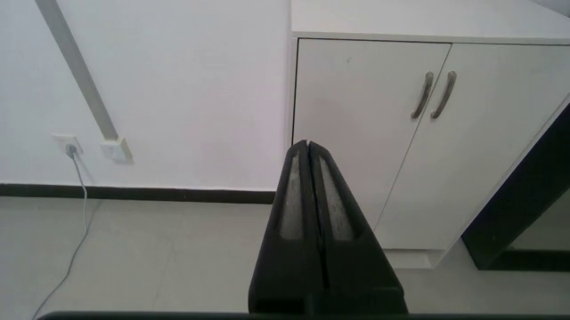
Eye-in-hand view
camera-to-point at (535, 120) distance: 0.543 metres
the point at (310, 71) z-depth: 0.464 metres
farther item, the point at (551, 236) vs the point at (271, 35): the point at (551, 236)
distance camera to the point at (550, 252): 0.912 metres
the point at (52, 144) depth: 0.942 metres
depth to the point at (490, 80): 0.488 metres
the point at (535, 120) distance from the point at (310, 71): 0.441 metres
